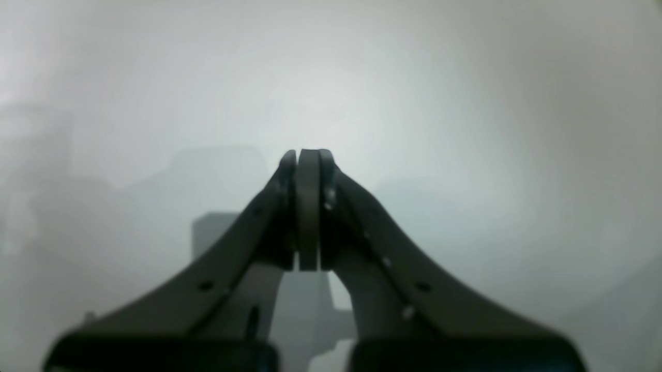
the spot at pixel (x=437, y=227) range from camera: 6.0 inches
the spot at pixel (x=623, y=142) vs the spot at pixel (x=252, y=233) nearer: the spot at pixel (x=252, y=233)
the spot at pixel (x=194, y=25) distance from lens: 4.9 inches
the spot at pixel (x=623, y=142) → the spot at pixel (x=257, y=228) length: 8.5 inches
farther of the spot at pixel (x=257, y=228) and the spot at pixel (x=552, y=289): the spot at pixel (x=552, y=289)
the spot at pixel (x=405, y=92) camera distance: 5.6 inches
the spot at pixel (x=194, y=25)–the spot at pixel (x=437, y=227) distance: 6.0 inches
